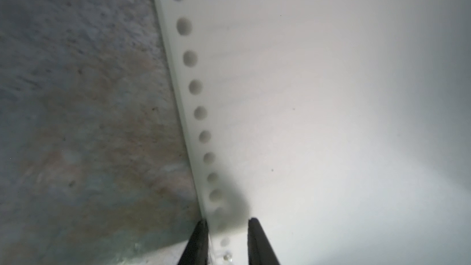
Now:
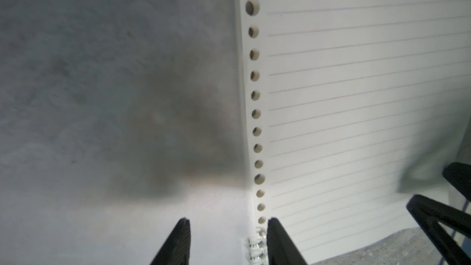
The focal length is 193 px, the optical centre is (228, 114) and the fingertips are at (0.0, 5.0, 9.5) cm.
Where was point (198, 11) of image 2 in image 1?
[113, 1]
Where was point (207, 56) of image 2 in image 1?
[134, 65]
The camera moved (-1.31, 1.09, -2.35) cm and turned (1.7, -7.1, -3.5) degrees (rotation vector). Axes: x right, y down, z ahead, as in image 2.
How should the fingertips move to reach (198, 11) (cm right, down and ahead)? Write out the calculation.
Same point in image 1: (113, 1)
Lens distortion: small
With the camera's turn undone = (113, 1) rotated by (-1.7, 7.1, 3.5) degrees = (151, 9)
Parallax in x = 151 - 198 = -47 px
Pixels from centre = 151 - 228 = -77 px
Depth = (focal length * move right - pixels from centre * move ahead) / parallax = (193 * (-1.31) - (-77) * (-2.35)) / (-47) = (-252.83 - 180.95) / (-47) = -433.78 / (-47) = 9.2 cm
Right of the camera ~ -1.4 cm
Down from the camera ~ -4.6 cm
From the fingertips = (right, down, depth) - fingertips = (-1.4, -4.6, 9.2) - (0.0, 5.0, 9.5) = (-1.4, -9.6, -0.3) cm
Would the fingertips close on that exact spot? no
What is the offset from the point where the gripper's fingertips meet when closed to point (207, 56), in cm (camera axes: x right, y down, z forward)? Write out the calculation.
Same point in image 1: (134, 65)
Lens distortion: small
With the camera's turn undone = (134, 65) rotated by (-1.7, 7.1, 3.5) degrees = (165, 69)
Parallax in x = 165 - 207 = -42 px
Pixels from centre = 165 - 228 = -63 px
Depth = (focal length * move right - pixels from centre * move ahead) / parallax = (193 * (-1.31) - (-63) * (-2.35)) / (-42) = (-252.83 - 148.05) / (-42) = -400.88 / (-42) = 9.5 cm
Right of the camera ~ -1.1 cm
Down from the camera ~ -2.7 cm
From the fingertips = (right, down, depth) - fingertips = (-1.1, -2.7, 9.5) - (0.0, 5.0, 9.5) = (-1.1, -7.7, 0.0) cm
Would the fingertips close on that exact spot? no
